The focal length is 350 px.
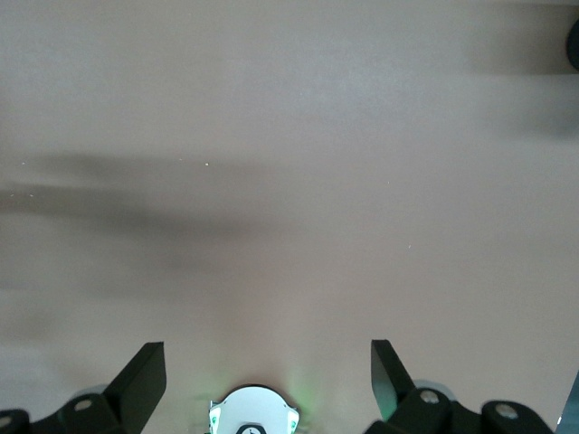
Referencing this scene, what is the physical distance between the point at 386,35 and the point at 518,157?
0.304m

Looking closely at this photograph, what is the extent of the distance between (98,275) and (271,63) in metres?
0.493

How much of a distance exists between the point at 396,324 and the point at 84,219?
2.018 ft

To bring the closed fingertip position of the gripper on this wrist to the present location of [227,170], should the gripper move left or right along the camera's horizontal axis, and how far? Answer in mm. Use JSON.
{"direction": "left", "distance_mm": 98}

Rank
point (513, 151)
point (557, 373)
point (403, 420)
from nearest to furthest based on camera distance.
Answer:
point (403, 420) → point (513, 151) → point (557, 373)

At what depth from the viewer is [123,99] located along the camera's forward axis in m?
0.559

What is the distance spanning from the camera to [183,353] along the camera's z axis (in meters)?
0.704

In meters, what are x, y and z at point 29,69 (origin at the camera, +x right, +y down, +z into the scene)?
(-0.412, -0.234, 0.544)

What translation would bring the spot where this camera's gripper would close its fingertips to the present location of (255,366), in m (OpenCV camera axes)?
(-0.063, 0.244, 0.551)

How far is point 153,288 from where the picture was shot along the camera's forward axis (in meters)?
0.660

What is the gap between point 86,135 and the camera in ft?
1.888

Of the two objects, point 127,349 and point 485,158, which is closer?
point 485,158

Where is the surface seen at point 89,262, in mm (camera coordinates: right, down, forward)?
(-375, 82, 643)

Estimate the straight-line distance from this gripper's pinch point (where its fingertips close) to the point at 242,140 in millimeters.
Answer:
462

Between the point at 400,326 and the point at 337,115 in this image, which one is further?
the point at 400,326

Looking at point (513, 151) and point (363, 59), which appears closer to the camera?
point (363, 59)

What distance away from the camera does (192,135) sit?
0.577 metres

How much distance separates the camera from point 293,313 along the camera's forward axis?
678 mm

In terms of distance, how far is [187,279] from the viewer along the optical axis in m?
0.655

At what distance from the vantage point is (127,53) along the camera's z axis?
1.767 ft

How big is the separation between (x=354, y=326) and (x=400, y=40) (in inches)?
20.22

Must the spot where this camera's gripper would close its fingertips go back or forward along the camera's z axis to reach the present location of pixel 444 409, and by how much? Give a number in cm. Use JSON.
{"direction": "back", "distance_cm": 6.5}

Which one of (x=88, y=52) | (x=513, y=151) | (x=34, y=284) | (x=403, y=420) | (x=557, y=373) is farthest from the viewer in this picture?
(x=557, y=373)

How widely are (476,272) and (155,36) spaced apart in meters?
0.685

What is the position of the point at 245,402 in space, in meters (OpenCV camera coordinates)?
(-0.092, 0.369, 0.696)

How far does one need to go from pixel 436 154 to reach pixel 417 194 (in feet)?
0.245

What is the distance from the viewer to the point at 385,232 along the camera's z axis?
630 mm
